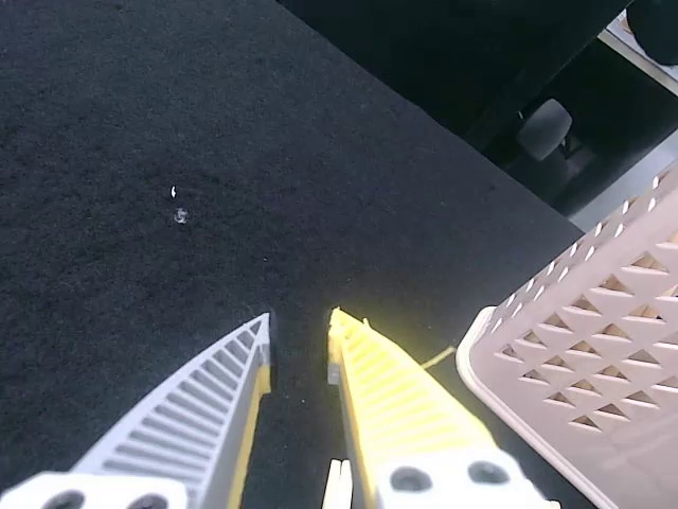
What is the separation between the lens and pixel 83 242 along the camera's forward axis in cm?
21.7

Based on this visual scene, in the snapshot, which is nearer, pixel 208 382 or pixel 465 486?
pixel 465 486

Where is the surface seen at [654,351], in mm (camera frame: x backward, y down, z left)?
(-197, 42, -133)

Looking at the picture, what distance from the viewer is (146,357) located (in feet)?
0.650

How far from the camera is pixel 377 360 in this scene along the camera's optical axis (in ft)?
0.374

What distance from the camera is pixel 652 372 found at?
202 millimetres

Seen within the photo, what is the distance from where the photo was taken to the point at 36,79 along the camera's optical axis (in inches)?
10.45

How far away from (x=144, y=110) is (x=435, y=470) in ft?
0.889

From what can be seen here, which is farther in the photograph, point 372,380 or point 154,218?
point 154,218

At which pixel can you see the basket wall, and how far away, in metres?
(593, 339), 0.211 metres

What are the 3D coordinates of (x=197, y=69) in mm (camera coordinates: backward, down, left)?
(-332, -124, 89)

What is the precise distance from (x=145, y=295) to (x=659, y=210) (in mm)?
211

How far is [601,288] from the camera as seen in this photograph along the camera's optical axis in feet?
0.658

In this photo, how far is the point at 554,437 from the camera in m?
0.246

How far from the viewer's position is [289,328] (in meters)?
0.236

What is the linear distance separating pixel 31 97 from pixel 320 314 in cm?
19.1

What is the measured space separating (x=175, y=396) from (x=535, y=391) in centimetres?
19.9

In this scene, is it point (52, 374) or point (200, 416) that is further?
point (52, 374)
